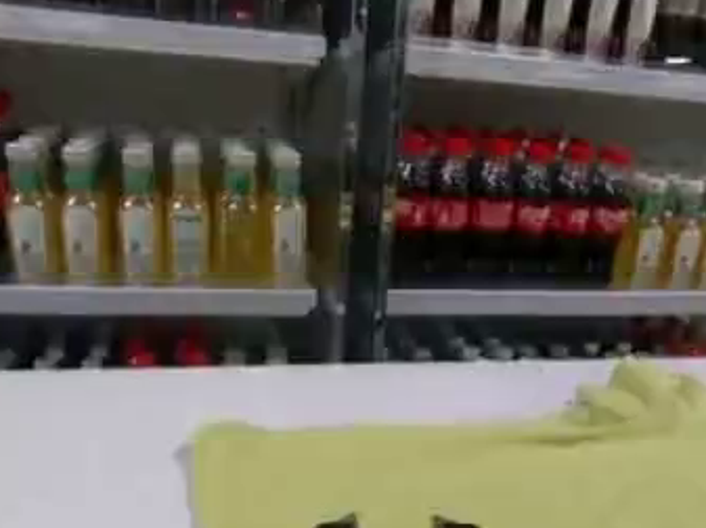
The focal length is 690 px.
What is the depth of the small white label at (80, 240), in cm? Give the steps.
Physical size ≈ 10.3 cm
Endpoints: (80, 206), (80, 279)
Size in the image = 279 - 206 = 73 px
Distance = focal length * physical size / size in the image = 690 * 10.3 / 73 = 97.4 cm
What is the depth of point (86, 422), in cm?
43.5
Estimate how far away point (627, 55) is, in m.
1.110
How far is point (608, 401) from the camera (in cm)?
51.5
